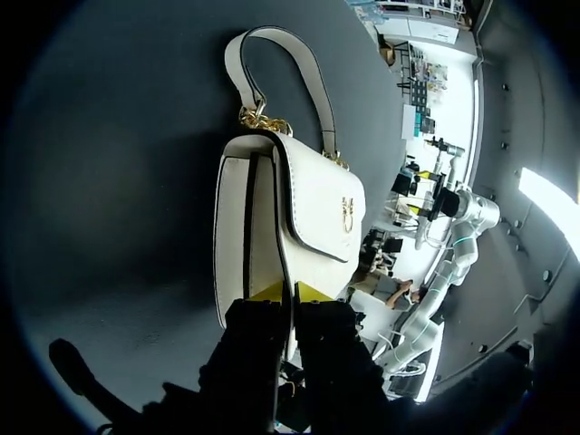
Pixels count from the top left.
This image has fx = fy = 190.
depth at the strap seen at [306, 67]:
15 centimetres
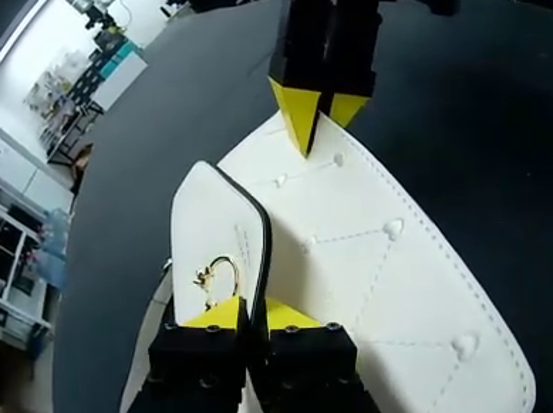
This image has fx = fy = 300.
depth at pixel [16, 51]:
332 centimetres
